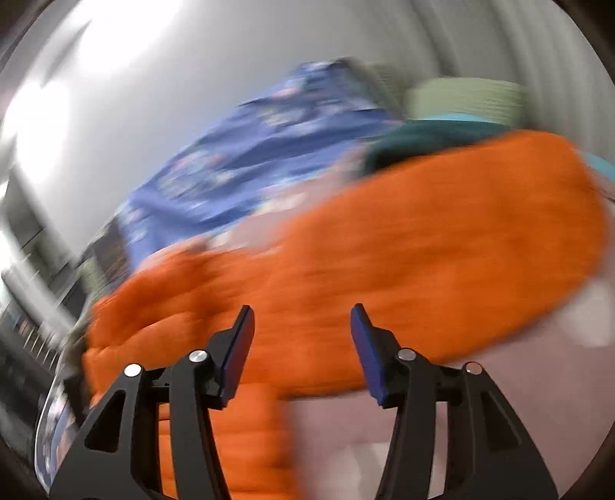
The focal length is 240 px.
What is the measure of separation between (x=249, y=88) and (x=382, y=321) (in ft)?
4.201

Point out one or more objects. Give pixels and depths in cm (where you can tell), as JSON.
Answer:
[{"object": "pink bedsheet", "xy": [535, 381]}, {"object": "green cushion", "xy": [461, 96], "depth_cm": 50.3}, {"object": "jacket", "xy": [384, 269]}, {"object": "dark teal garment", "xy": [418, 142]}]

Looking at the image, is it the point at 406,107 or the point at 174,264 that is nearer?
the point at 174,264

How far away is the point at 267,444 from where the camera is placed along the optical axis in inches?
5.50

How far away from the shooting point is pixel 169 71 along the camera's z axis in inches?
34.20

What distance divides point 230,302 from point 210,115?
3.755 feet

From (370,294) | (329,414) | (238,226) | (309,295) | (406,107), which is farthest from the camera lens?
(406,107)

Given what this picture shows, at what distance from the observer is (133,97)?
88.2cm

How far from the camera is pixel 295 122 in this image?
0.934 metres

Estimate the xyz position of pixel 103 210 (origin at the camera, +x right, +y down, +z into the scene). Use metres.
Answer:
(-1.328, -0.267, 1.124)

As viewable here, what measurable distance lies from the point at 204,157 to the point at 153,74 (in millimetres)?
695

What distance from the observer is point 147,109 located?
940 millimetres

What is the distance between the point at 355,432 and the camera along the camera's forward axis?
0.126m

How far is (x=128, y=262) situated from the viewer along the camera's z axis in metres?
1.084

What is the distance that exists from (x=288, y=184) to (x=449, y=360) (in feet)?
2.976

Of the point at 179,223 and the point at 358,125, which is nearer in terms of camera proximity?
the point at 358,125

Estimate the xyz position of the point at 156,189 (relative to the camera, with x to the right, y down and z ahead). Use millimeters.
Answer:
(-768, -320, 1027)

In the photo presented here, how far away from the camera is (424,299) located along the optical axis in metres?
0.160
